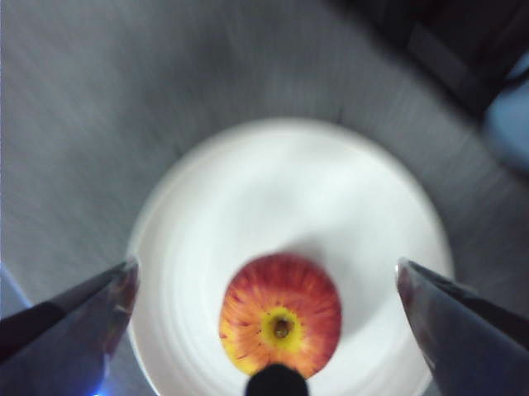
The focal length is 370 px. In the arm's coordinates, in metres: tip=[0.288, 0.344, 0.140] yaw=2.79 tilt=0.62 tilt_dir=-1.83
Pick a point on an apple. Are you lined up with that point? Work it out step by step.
Apple: at (281, 322)
Spot straight below the gripper: (276, 275)
Offset right in the picture ~ 0.003 m
Offset up in the picture ~ -0.021 m
Picture right, in the arm's axes = (cos(yaw), sin(yaw)) = (cos(2.79), sin(2.79)) = (-0.939, 0.344)
Picture up, in the arm's axes = (-sin(yaw), cos(yaw)) = (-0.344, -0.939)
Move = offset right * picture right + offset up * picture up = 0.003 * (-0.939, 0.344) + (-0.021) * (-0.344, -0.939) = (0.004, 0.021) m
New position = tip + move = (0.288, 0.344) + (0.004, 0.021) = (0.292, 0.365) m
Length of the move = sqrt(0.004**2 + 0.021**2) = 0.021 m
Lined up (within 0.02 m)? 0.021 >= 0.02, so no
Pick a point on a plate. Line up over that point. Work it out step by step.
Plate: at (248, 206)
Spot straight below the gripper: (276, 275)
Offset right in the picture ~ -0.022 m
Offset up in the picture ~ 0.048 m
Picture right, in the arm's axes = (cos(yaw), sin(yaw)) = (cos(2.79), sin(2.79)) = (-0.939, 0.344)
Picture up, in the arm's axes = (-sin(yaw), cos(yaw)) = (-0.344, -0.939)
Move = offset right * picture right + offset up * picture up = -0.022 * (-0.939, 0.344) + 0.048 * (-0.344, -0.939) = (0.004, -0.053) m
New position = tip + move = (0.288, 0.344) + (0.004, -0.053) = (0.292, 0.291) m
Length of the move = sqrt(0.004**2 + (-0.053)**2) = 0.053 m
Already lined up (within 0.02 m)? 0.053 >= 0.02, so no
